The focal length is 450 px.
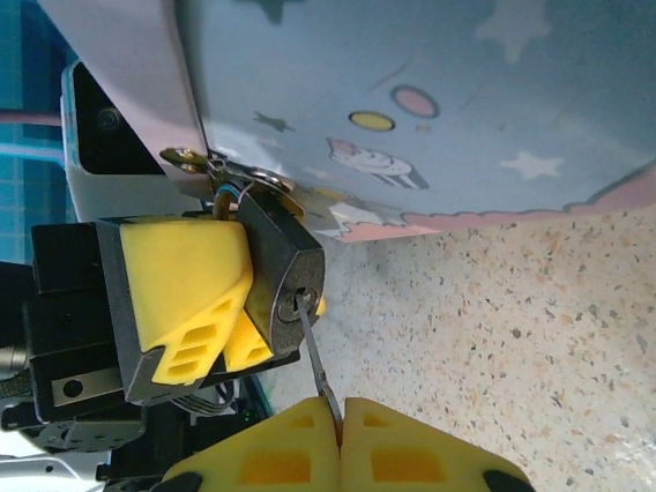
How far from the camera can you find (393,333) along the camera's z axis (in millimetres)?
226

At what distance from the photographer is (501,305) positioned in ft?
0.51

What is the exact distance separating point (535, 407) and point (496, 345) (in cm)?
2.4

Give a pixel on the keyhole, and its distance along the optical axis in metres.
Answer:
(300,302), 0.107 metres

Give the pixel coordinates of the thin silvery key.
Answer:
(318, 359)

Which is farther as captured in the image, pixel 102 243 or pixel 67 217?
pixel 67 217

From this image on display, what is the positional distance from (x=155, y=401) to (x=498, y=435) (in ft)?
0.38

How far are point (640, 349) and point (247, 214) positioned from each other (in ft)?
0.34

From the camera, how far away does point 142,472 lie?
0.39 metres

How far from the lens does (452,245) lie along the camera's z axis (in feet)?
0.60

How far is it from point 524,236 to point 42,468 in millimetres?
401

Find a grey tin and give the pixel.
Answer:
[448,88]

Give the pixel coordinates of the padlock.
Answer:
(277, 262)

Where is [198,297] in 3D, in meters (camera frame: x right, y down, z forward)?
(-0.032, 0.013, 0.112)

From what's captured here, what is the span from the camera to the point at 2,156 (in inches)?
24.46

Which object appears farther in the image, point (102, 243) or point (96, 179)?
point (96, 179)

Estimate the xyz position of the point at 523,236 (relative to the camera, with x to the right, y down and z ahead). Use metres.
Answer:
(0.064, -0.003, 0.147)

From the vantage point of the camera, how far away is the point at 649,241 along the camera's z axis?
10.9 cm

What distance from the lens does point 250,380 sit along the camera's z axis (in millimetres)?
524

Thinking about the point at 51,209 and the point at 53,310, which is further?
the point at 51,209

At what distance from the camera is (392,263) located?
0.754 ft
